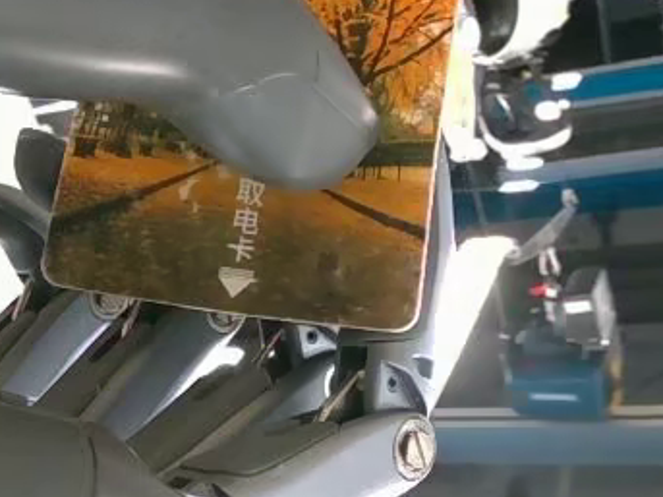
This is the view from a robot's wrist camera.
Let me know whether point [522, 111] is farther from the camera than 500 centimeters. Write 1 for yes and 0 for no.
0
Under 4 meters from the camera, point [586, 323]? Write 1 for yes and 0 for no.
1
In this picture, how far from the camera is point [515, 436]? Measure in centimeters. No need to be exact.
Roughly 245 centimeters from the viewpoint.
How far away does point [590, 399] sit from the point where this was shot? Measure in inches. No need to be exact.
Looks like 83 inches.
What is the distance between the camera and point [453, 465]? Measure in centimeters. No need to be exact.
263 centimeters, roughly.
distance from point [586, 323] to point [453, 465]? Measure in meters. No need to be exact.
Approximately 0.75 meters.
